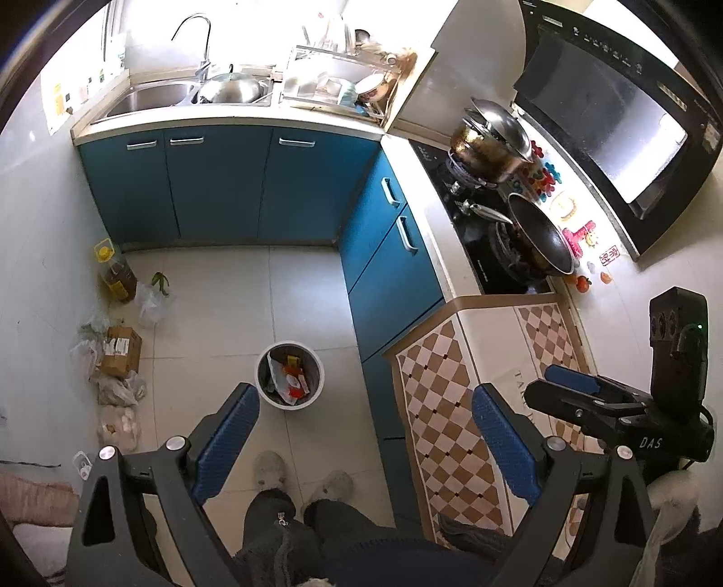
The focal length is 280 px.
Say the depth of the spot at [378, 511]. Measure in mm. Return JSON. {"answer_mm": 964}
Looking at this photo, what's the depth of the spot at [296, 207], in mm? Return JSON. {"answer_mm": 1151}
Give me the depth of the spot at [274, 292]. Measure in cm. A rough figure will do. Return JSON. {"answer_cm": 129}
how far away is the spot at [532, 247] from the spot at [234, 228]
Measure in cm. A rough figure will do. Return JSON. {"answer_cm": 121}
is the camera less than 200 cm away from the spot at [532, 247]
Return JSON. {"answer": true}
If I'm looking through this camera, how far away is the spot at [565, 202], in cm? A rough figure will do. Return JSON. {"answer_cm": 76}
